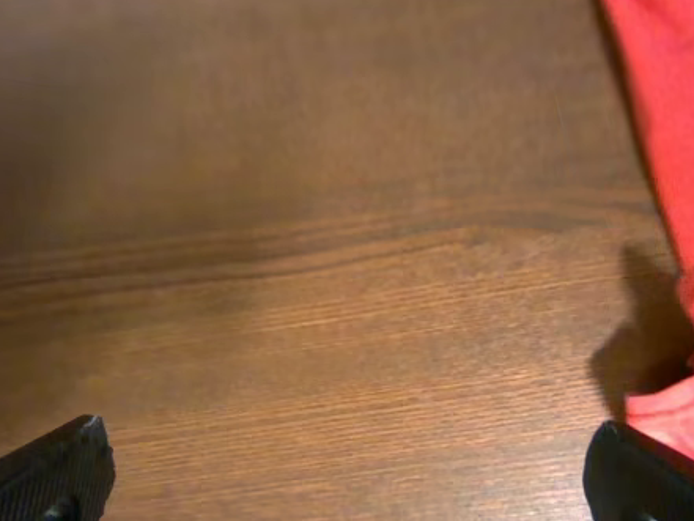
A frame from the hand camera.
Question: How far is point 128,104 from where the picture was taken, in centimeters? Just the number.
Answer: 29.8

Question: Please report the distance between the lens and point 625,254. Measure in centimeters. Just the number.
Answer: 25.9

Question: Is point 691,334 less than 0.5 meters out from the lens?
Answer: Yes

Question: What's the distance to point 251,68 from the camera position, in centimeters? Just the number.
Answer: 29.9

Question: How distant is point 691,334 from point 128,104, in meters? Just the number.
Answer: 0.327

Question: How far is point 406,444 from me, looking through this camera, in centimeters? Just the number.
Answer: 24.3

